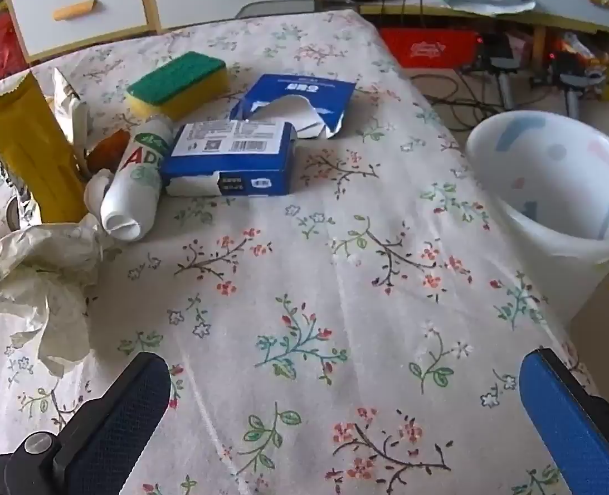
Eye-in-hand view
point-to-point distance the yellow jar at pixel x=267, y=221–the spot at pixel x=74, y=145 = not visible
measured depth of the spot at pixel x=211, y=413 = 19 cm
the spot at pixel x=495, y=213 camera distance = 25 cm
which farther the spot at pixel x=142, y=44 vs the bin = the spot at pixel x=142, y=44
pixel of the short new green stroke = short new green stroke not visible
